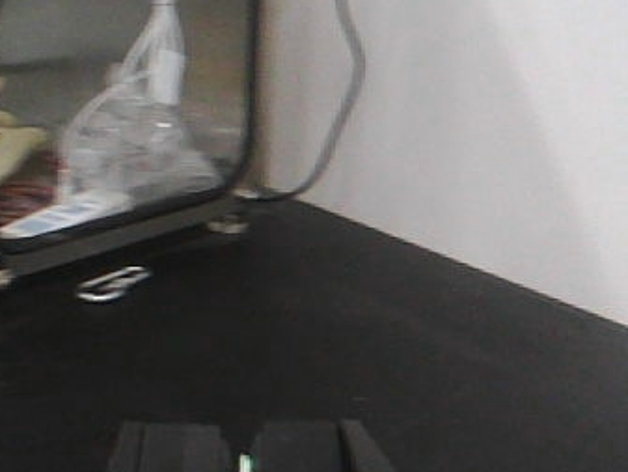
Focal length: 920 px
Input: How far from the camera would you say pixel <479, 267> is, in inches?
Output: 42.3 in
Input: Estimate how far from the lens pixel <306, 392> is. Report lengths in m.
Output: 0.781 m
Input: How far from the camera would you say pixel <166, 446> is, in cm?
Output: 10.7 cm
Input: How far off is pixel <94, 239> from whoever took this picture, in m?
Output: 0.915 m
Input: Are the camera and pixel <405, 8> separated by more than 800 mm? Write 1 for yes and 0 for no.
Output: 1
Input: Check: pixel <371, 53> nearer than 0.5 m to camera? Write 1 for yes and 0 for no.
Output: 0
